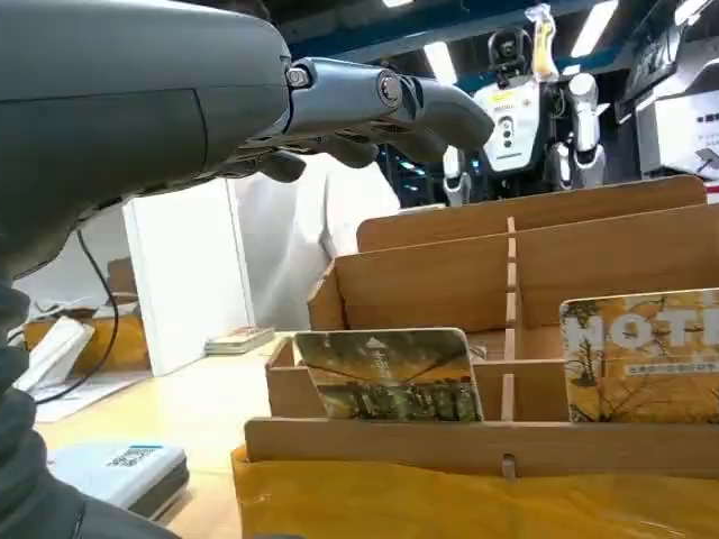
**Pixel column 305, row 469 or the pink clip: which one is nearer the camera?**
This image doesn't seem to have a pink clip in it.

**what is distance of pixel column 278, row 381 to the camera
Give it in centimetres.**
19.7 cm.

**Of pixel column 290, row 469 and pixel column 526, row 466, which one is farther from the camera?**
Pixel column 290, row 469.

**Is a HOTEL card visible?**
Yep.

